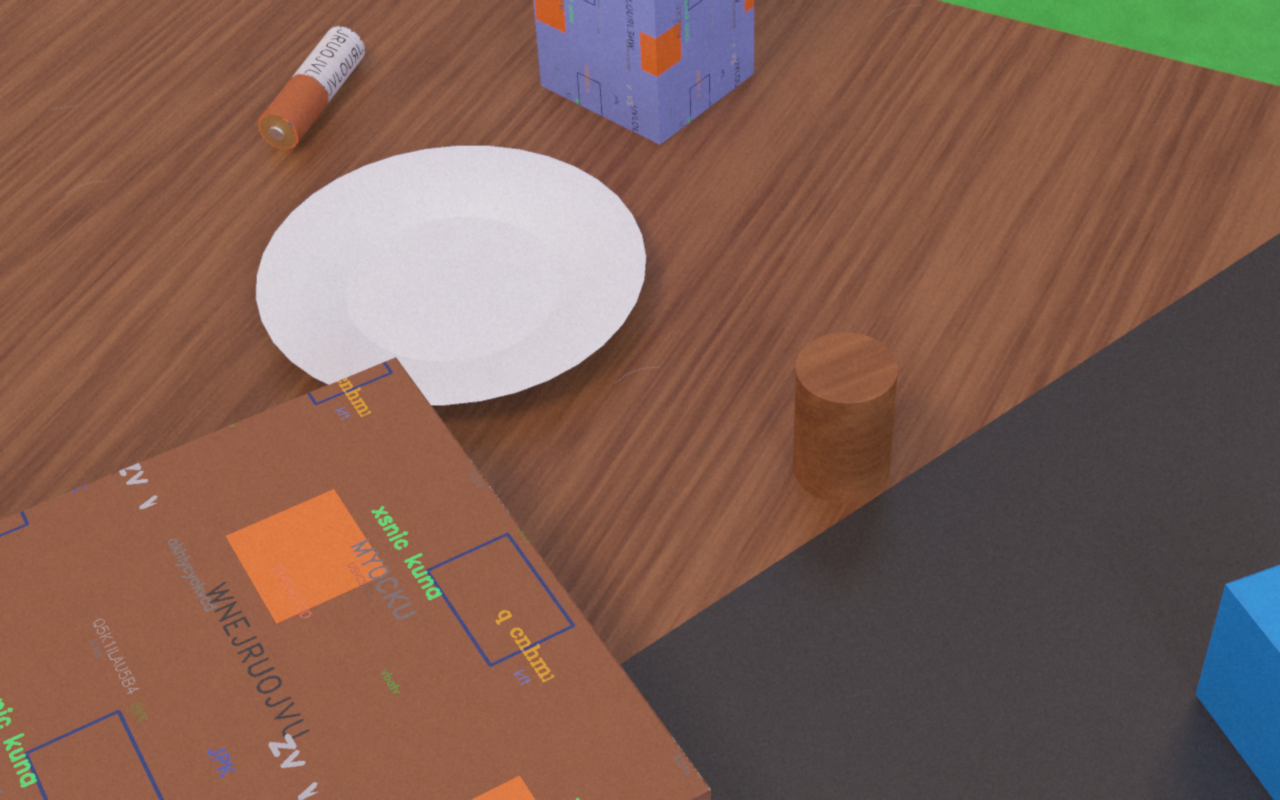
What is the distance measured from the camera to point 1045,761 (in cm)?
59.6

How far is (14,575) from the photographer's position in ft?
1.946

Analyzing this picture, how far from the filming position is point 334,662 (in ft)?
1.856

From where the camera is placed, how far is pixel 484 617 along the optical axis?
0.575 meters

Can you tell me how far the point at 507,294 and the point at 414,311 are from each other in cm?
3.6

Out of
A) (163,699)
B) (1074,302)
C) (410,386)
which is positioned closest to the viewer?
(163,699)

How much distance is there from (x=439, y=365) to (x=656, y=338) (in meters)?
0.081

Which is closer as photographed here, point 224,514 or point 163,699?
point 163,699

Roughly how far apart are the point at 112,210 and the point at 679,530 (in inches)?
11.35

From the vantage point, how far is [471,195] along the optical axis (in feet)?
2.571

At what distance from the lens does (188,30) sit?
0.886 m

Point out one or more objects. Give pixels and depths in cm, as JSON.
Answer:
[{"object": "battery", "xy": [311, 88], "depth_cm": 82.4}, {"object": "plate", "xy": [453, 271], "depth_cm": 75.8}]

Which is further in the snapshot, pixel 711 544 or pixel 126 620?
pixel 711 544

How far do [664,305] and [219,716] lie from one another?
0.860 ft

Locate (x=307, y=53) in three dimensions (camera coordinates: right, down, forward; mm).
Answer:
(-146, -153, 870)

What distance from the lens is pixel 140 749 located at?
54.7cm

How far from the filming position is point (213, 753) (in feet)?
1.788

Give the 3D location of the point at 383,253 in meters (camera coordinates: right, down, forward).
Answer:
(-0.100, -0.057, 0.767)
